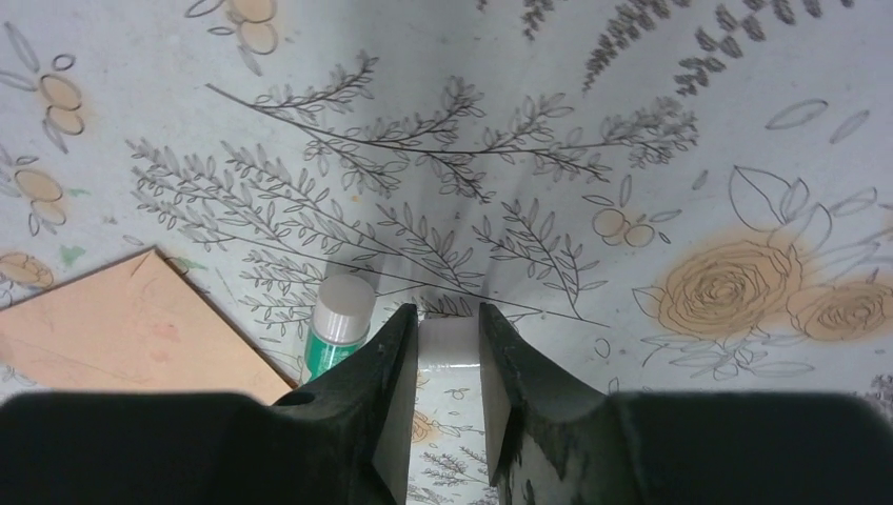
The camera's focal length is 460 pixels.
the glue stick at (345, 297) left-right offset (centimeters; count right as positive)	-3
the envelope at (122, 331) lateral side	left
